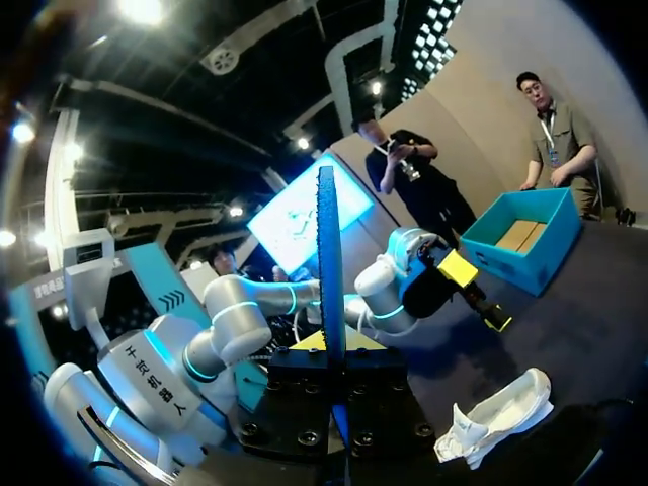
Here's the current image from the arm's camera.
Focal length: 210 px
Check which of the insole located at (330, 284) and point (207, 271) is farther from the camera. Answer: Point (207, 271).
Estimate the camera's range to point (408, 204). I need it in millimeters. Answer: 1569 mm.
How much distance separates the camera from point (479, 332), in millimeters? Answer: 462 mm.
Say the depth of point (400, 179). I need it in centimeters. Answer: 149 cm.
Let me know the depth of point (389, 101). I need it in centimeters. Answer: 445 cm.
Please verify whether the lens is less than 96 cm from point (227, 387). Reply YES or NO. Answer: YES.
